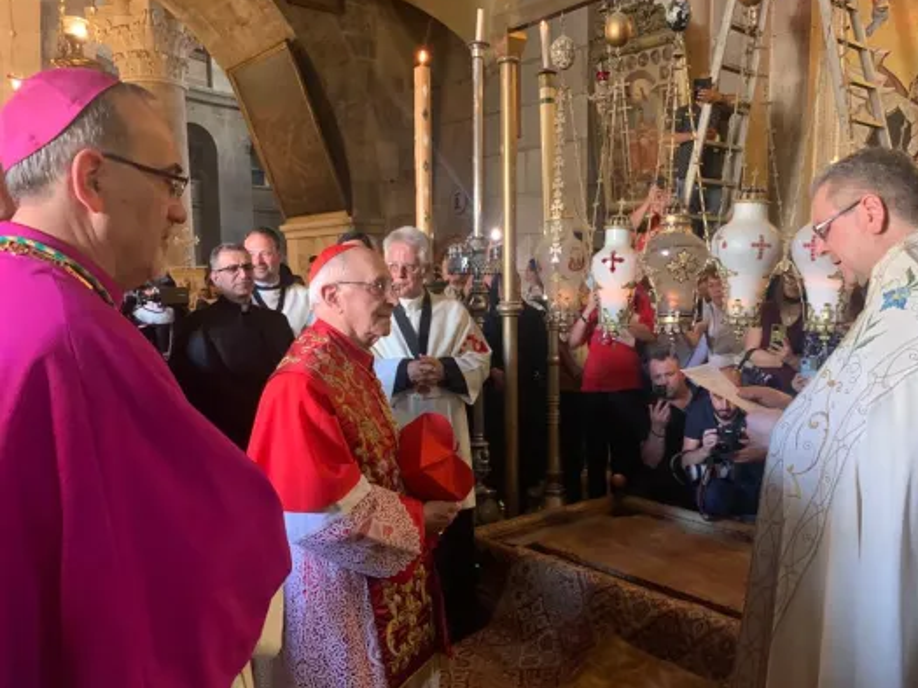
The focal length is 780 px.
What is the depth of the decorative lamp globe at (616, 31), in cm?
324.8
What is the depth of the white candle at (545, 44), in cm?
341.2
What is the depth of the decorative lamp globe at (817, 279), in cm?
220.9
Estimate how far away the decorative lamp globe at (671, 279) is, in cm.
237.3
